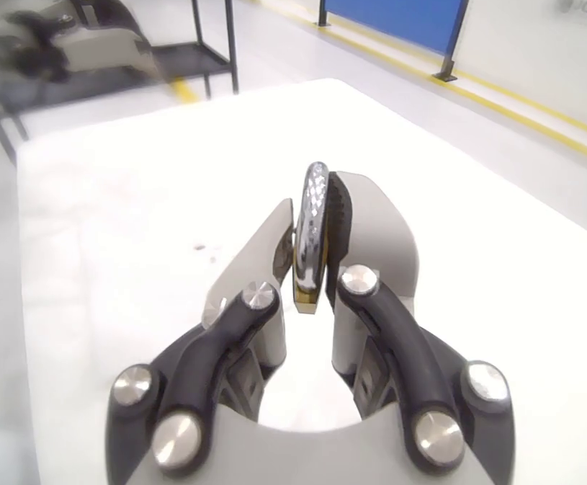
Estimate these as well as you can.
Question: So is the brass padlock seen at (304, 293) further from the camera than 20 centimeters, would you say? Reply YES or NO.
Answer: NO.

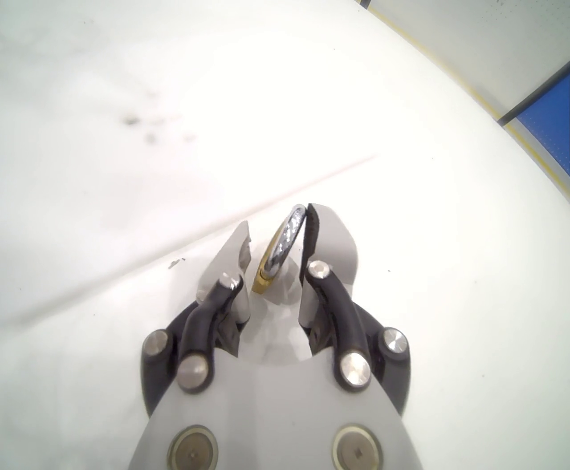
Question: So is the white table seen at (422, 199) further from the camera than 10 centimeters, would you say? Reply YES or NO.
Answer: YES.

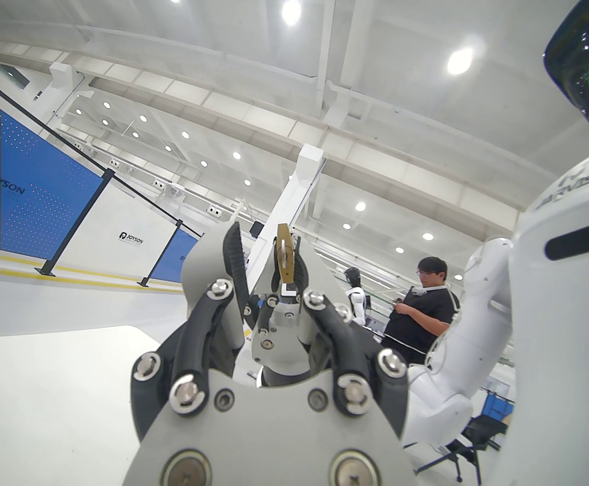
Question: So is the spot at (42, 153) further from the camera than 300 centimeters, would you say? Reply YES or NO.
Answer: NO.

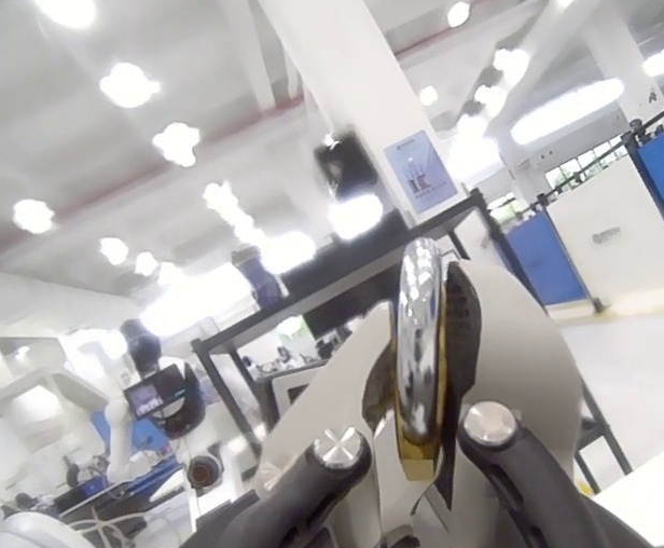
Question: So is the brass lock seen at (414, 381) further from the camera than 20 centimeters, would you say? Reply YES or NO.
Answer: NO.

